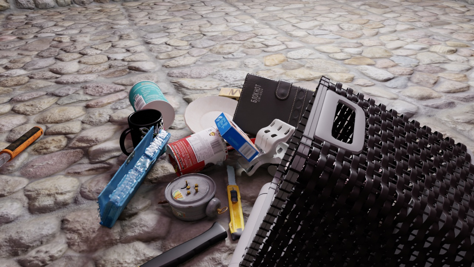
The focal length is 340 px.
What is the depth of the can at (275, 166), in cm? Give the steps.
Opposite edges: (281, 148), (269, 174)
Physical size across the line of sight ≈ 6.8 cm
Size in the image = √((281 − 269)² + (174 − 148)²) = 29 px
Depth = focal length × physical size ÷ size in the image = 340 × 6.8 ÷ 29 = 79.7 cm
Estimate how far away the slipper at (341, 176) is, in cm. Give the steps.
Opposite edges: (280, 182), (404, 182)
Physical size across the line of sight ≈ 26.5 cm
Size in the image = 404 − 280 = 124 px
Depth = focal length × physical size ÷ size in the image = 340 × 26.5 ÷ 124 = 72.7 cm
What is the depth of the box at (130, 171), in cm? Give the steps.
Opposite edges: (165, 130), (100, 223)
Physical size across the line of sight ≈ 24.0 cm
Size in the image = √((165 − 100)² + (223 − 130)²) = 113 px
Depth = focal length × physical size ÷ size in the image = 340 × 24.0 ÷ 113 = 72.2 cm
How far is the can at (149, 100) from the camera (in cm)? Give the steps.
Opposite edges: (130, 89), (174, 116)
Physical size across the line of sight ≈ 15.0 cm
Size in the image = √((174 − 130)² + (116 − 89)²) = 52 px
Depth = focal length × physical size ÷ size in the image = 340 × 15.0 ÷ 52 = 98.1 cm
